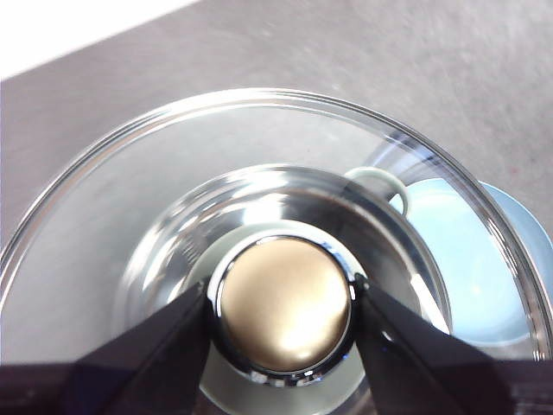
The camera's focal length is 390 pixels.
| the point at x=4, y=351/the point at x=513, y=38 farther from lens | The point at x=513, y=38 |
| the point at x=10, y=304 observed depth | 42 cm |
| the point at x=277, y=303 depth | 11 cm |
| the point at x=235, y=296 observed depth | 11 cm |
| depth at the point at x=385, y=320 | 10 cm |
| viewer distance to the point at x=14, y=94 | 56 cm |
